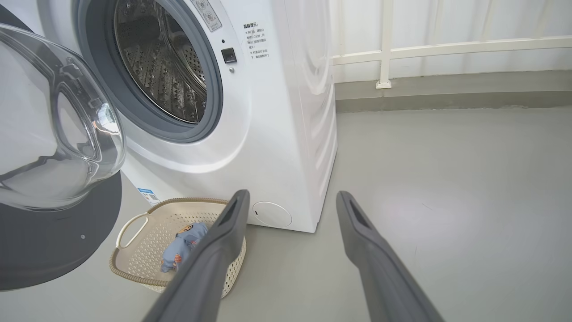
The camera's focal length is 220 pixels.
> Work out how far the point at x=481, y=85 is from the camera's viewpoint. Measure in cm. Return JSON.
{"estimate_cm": 92}
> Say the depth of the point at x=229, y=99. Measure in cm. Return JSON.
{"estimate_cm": 41}
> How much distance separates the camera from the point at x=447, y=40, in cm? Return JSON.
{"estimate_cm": 94}
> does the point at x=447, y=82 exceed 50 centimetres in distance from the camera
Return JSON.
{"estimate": true}
